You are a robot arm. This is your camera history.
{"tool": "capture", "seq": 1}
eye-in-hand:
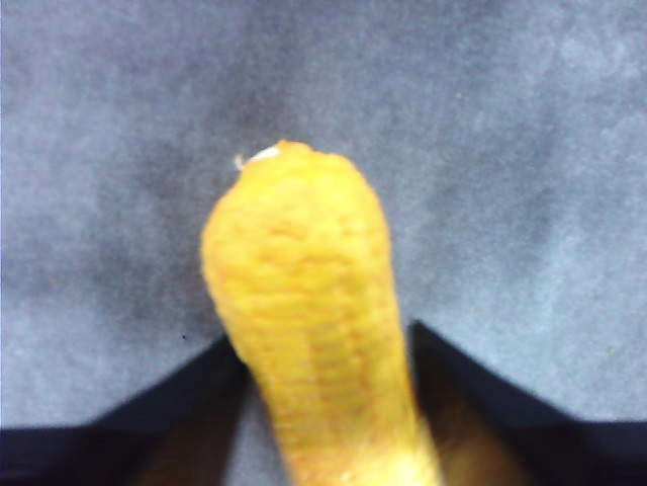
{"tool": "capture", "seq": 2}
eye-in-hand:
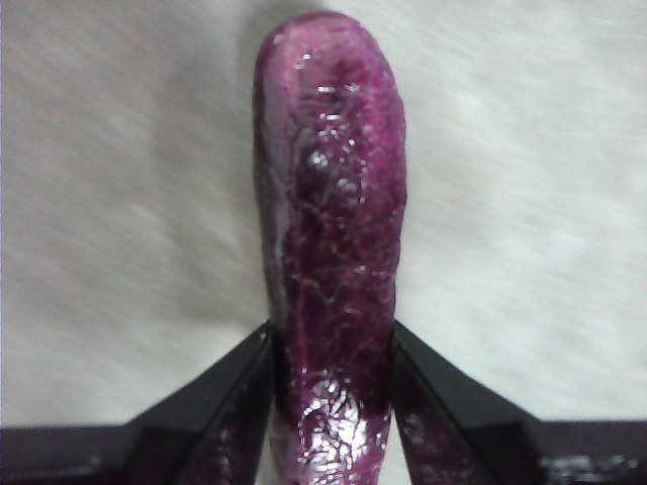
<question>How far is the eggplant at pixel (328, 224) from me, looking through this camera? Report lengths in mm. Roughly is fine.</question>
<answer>104 millimeters.</answer>
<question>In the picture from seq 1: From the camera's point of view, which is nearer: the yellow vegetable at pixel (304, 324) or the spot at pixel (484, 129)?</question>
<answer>The yellow vegetable at pixel (304, 324).</answer>
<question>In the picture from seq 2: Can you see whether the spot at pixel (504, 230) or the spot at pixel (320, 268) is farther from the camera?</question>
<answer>The spot at pixel (504, 230).</answer>
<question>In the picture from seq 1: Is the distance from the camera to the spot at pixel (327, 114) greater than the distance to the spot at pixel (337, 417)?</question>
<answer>Yes.</answer>
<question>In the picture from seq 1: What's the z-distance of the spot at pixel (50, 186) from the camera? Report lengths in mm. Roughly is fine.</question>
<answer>126 millimeters.</answer>
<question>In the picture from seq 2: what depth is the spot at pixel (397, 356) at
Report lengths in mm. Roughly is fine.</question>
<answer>111 millimeters.</answer>
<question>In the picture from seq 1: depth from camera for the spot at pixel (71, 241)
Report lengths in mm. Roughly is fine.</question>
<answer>129 millimeters.</answer>
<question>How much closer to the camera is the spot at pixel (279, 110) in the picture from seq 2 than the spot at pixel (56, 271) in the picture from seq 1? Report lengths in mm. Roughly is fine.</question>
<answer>29 millimeters.</answer>
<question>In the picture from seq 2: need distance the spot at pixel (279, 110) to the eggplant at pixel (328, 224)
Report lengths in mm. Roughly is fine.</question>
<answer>27 millimeters.</answer>
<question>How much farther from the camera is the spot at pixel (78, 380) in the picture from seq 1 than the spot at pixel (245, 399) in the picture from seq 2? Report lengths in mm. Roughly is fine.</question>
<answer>39 millimeters.</answer>
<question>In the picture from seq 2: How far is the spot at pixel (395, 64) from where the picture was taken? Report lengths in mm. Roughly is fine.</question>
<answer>151 millimeters.</answer>
